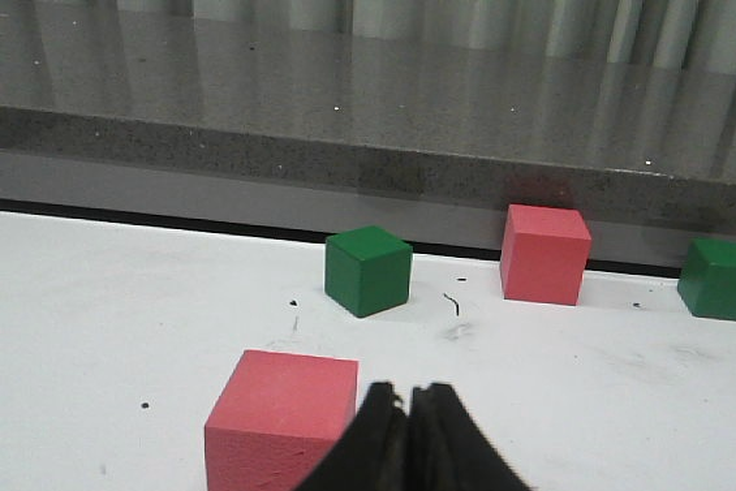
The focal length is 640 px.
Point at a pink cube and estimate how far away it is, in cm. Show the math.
Location: (545, 248)
Endpoints: (540, 301), (550, 207)
Size in pixels = √((550 − 540)² + (301 − 207)²) = 95 px
Real size ≈ 8.0 cm
Depth = focal length × real size ÷ size in pixels = 640 × 8.0 ÷ 95 = 53.9 cm
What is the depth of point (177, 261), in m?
0.531
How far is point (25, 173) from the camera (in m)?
0.578
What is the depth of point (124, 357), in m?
0.410
